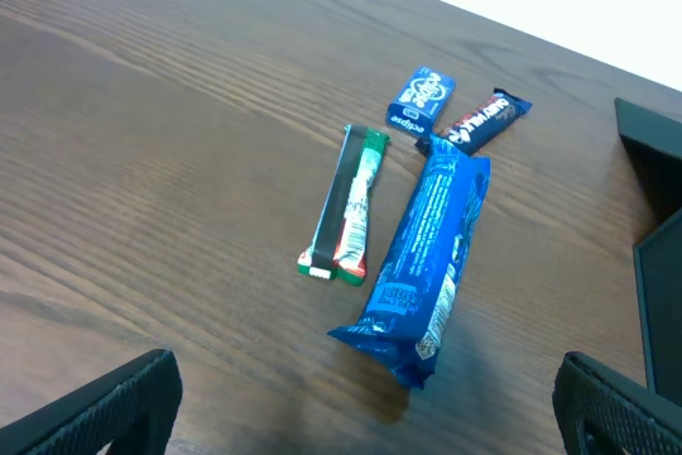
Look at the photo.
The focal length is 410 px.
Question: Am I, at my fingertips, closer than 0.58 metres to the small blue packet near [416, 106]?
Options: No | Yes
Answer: Yes

